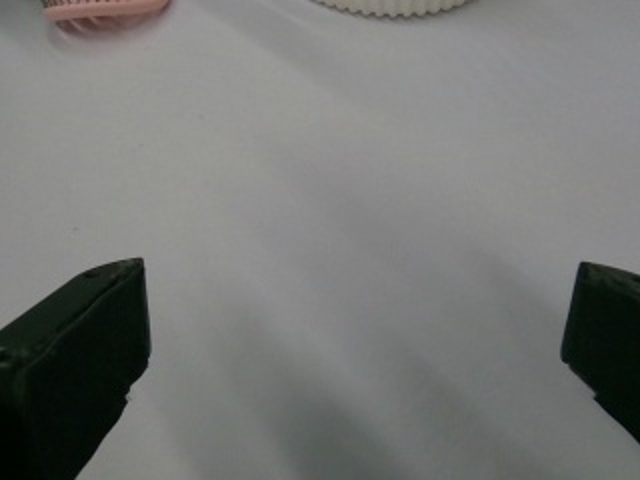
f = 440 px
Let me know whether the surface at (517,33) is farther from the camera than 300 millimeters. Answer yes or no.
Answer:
no
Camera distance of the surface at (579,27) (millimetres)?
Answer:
approximately 216 millimeters
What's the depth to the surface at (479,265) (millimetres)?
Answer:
approximately 152 millimeters
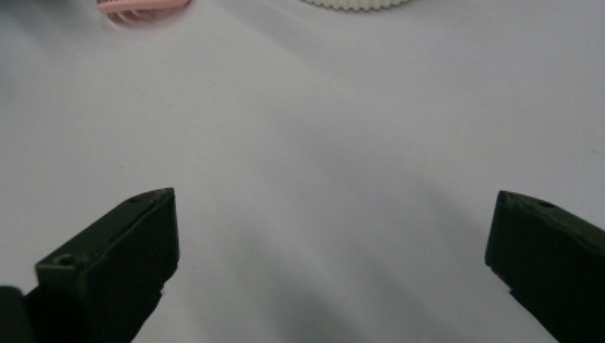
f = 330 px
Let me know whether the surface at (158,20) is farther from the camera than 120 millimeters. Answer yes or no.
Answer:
yes
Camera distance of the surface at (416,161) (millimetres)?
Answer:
approximately 162 millimeters
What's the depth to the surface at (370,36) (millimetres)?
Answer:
approximately 216 millimeters
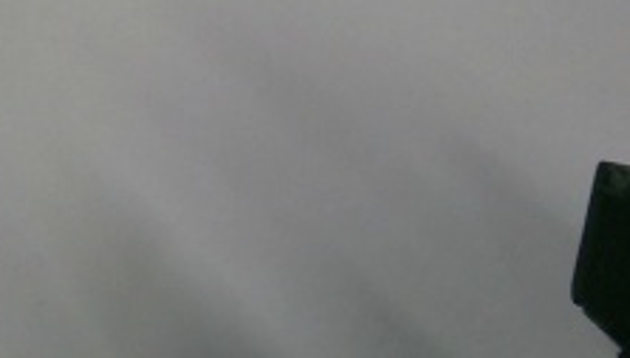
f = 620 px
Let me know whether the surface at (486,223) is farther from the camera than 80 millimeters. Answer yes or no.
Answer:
yes
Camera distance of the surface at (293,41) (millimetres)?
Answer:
approximately 173 millimeters
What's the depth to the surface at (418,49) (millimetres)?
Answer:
approximately 173 millimeters
